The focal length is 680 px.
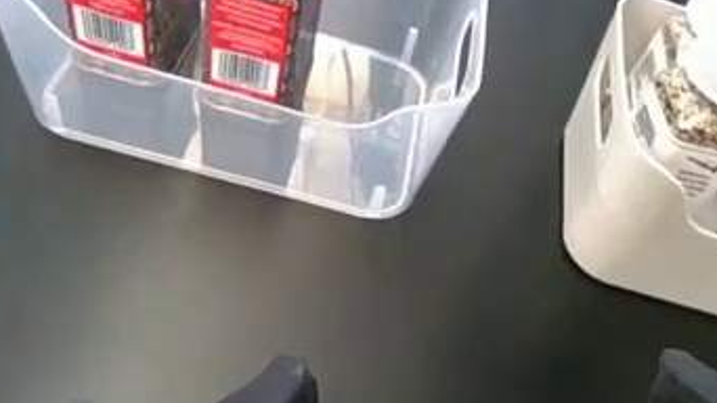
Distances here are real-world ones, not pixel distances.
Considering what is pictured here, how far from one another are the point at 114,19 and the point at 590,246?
24.0 cm

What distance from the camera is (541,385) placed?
11.27 inches

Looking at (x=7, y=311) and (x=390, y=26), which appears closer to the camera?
(x=7, y=311)

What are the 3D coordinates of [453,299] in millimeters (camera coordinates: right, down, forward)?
(44, 45, 307)

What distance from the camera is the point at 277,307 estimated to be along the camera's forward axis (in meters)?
0.286

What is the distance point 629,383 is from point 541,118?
17.3 centimetres

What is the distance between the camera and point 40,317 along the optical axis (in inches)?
10.34

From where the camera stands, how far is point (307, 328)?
28.2 cm

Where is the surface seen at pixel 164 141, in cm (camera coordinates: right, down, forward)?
(-8.3, -2.5, 30.7)

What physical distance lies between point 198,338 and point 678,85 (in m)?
0.224

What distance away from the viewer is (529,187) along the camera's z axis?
14.40 inches

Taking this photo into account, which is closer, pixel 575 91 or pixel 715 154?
pixel 715 154

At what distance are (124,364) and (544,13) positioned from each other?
36.8 cm

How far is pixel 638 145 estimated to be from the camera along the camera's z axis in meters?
0.274

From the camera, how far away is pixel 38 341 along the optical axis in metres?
0.257

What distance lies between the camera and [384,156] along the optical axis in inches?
11.28

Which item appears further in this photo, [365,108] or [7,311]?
[365,108]
